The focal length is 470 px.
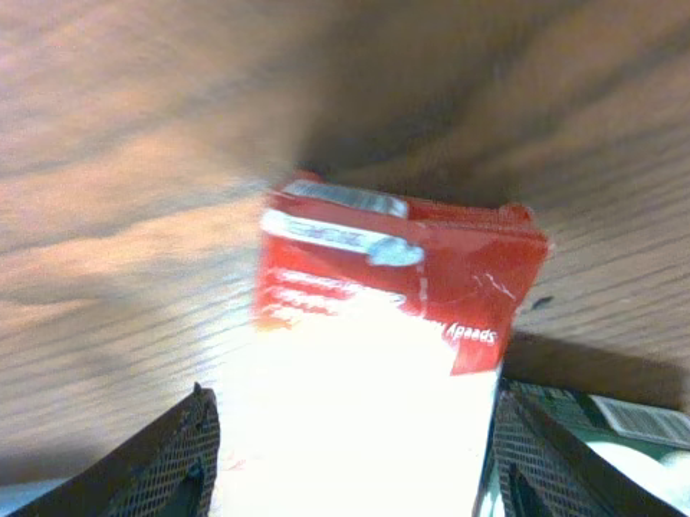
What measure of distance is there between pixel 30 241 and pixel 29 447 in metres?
0.086

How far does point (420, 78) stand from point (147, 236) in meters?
0.101

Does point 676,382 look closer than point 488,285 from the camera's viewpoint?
No

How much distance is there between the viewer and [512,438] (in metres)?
0.091

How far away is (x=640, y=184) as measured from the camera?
13.1cm

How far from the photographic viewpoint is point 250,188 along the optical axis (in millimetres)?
148

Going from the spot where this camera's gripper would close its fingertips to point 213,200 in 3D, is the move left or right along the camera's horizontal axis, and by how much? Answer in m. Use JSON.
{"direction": "left", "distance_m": 0.044}

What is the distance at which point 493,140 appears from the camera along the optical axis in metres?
0.134

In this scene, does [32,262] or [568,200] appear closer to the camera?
[568,200]

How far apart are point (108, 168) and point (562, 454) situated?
150 mm

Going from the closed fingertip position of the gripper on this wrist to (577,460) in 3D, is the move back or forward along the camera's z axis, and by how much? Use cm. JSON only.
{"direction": "back", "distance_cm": 2.8}

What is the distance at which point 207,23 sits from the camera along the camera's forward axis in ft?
0.450

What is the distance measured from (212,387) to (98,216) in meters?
0.070

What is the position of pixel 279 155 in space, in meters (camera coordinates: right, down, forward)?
(-0.020, -0.032, 0.144)

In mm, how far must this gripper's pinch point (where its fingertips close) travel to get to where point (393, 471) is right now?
34

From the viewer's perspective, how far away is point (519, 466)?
0.286 ft

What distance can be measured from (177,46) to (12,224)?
0.086 m

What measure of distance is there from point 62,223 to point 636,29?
0.607ft

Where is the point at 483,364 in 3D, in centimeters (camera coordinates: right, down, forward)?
(3.3, 2.5, 10.8)

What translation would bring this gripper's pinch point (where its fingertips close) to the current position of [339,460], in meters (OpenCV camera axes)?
(-0.003, 0.018, 0.025)

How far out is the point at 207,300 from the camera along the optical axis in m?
0.160

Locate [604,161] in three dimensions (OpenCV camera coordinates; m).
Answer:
(0.074, -0.028, 0.131)

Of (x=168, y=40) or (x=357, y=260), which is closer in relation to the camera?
(x=357, y=260)

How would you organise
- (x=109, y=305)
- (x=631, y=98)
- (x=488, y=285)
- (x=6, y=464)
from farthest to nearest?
1. (x=6, y=464)
2. (x=109, y=305)
3. (x=631, y=98)
4. (x=488, y=285)

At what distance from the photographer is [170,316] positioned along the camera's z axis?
0.163m

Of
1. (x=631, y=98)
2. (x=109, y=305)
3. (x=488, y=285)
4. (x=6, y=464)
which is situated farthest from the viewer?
(x=6, y=464)

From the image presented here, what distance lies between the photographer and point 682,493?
0.127 metres
